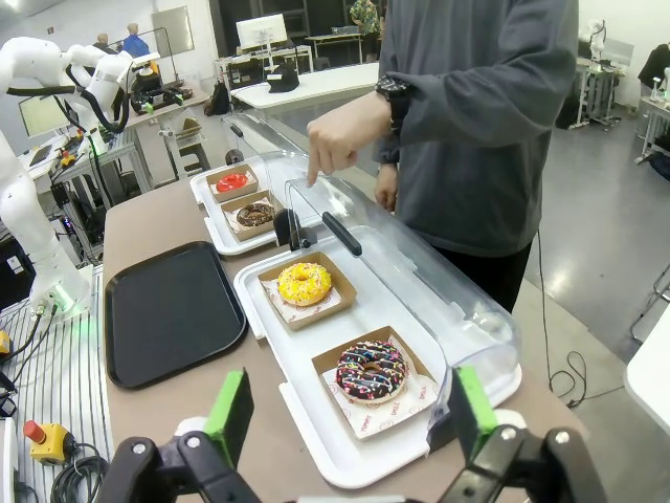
Seen from the wrist camera, is moving the yellow donut at pixel 306,283 toward the black tray at pixel 173,309 a move to the right or to the left?
Answer:
left
which way does the black tray at pixel 173,309 need to move to get to the sprinkled chocolate donut at pixel 371,374? left or right?
Answer:
right
To get the black tray at pixel 173,309 over to the paper at pixel 369,419, would it have to move closer to the camera or farther from the camera?
Answer:
closer
With the black tray at pixel 173,309 as the reference, is the paper at pixel 369,419 down or up on screen?
Answer:
down
To reach the black tray at pixel 173,309, which way would the paper at pixel 369,419 need to slide across the image, right or left?
Answer:
left
Which direction, right or left, would a robot push the white tray at pixel 352,463 to get it to the black tray at pixel 173,309?
Answer:
left
Picture-wise, is the sprinkled chocolate donut at pixel 371,374 up or down from the yellow donut at pixel 306,283?
Answer:
down
